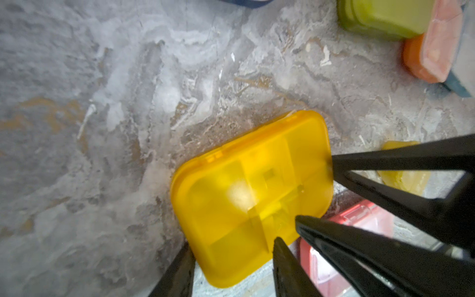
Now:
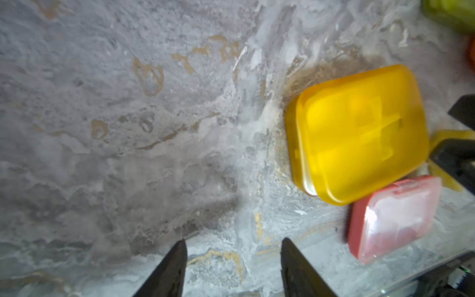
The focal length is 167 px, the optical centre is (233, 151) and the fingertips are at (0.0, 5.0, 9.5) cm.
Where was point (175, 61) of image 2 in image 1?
out of view
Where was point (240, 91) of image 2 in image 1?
[98, 162]
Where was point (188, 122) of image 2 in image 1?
[11, 223]
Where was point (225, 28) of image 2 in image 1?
[48, 87]
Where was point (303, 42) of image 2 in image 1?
[187, 83]
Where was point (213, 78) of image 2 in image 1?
[44, 155]
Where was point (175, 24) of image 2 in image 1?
out of view
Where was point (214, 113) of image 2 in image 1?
[59, 200]
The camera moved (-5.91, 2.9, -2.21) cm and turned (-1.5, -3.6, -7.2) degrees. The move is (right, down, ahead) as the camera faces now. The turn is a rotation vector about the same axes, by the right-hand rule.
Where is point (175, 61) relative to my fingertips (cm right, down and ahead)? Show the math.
Same point in image 1: out of view, so can't triangulate
Estimated depth ≈ 8.4 cm
Right of the camera ≈ -2.9 cm
Down from the camera ≈ -4.3 cm
From the fingertips = (right, down, depth) - fingertips = (-2.9, -4.3, 8.4) - (0.0, 5.0, 9.5) = (-2.9, -9.3, -1.1) cm
Between the fingers? no
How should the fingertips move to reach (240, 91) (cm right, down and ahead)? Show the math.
Same point in image 1: (98, 162)
Lens distortion: small
With the camera's turn undone = (98, 162) rotated by (1.5, 3.6, 7.2) degrees = (114, 142)
Shift in x = 114 - 240 = -126 px
Pixels from centre = 114 - 233 = -119 px
Depth = (focal length × move right - pixels from centre × move ahead) / shift = (167 × (-5.91) - (-119) × (-2.21)) / (-126) = (-986.97 - 262.99) / (-126) = -1249.96 / (-126) = 9.9 cm
Right of the camera ≈ 0.4 cm
Down from the camera ≈ -3.3 cm
From the fingertips = (right, down, depth) - fingertips = (0.4, -3.3, 9.9) - (0.0, 5.0, 9.5) = (0.4, -8.3, 0.4) cm
Between the fingers? no
